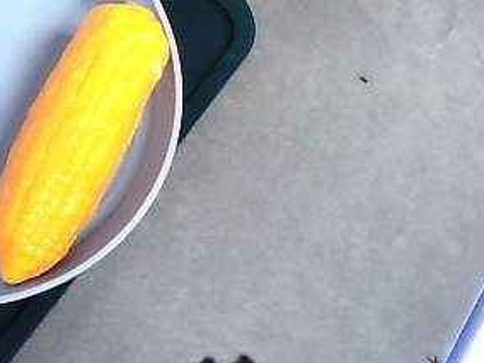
For someone standing behind the camera and looking the same way, is the corn at (79, 140) to their right or left? Answer: left
Which way should the camera turn, left or right, for the corn at (79, 140) to still be visible after whatever is at the centre of the current view has left the frame? Answer: left
